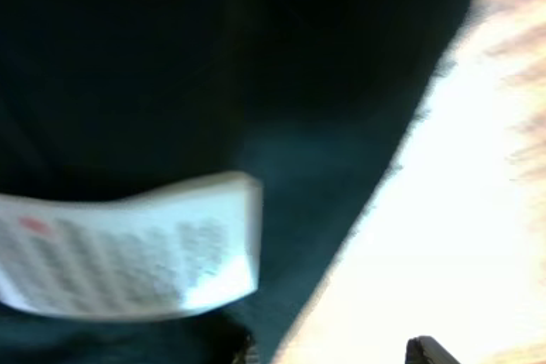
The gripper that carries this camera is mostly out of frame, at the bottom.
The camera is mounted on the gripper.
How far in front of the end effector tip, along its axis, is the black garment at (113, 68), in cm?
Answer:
0.8
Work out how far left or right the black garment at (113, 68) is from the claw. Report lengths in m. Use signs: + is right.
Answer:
-0.037
